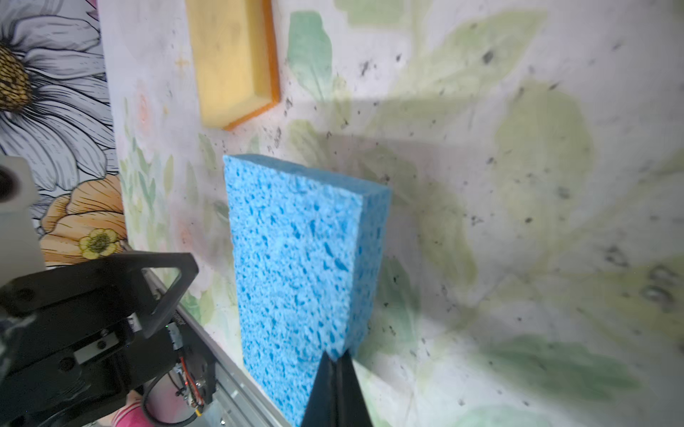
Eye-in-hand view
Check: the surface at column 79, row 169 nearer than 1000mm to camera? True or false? true
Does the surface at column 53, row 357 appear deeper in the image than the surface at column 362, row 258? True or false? true
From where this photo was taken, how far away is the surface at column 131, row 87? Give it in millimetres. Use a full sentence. Seen from the camera, the surface at column 131, row 87 lies at a depth of 332mm.
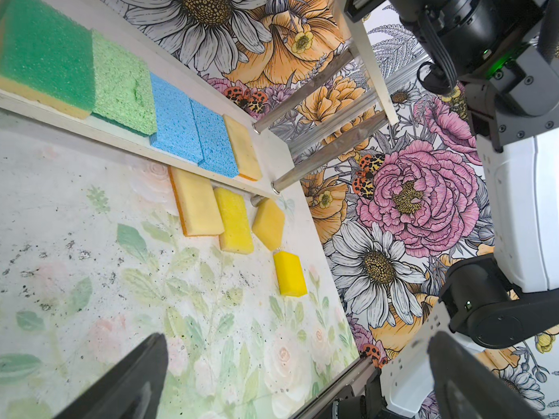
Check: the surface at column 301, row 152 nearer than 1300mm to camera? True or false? true
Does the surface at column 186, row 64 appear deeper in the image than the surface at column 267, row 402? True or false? true
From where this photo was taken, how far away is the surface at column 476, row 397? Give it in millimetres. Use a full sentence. Seen from the camera, the surface at column 476, row 397 lies at a depth of 70mm.
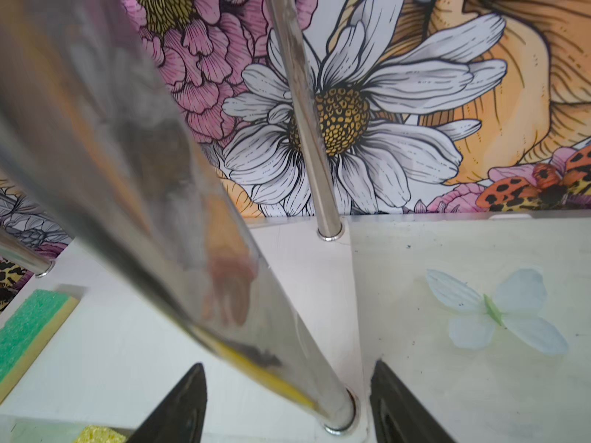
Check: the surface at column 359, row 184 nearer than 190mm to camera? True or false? false
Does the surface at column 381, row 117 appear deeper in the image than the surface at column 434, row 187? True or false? false
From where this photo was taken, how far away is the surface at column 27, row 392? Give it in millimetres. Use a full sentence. Seen from the camera, the surface at column 27, row 392 lies at a depth of 241mm.
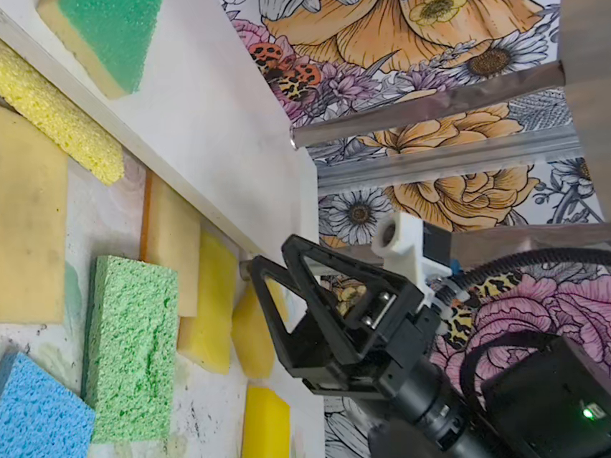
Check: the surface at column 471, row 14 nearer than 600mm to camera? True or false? false
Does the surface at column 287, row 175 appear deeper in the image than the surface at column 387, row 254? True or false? true
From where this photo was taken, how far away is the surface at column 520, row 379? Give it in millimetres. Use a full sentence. Seen from the camera, the surface at column 520, row 379 lies at a depth of 370mm.
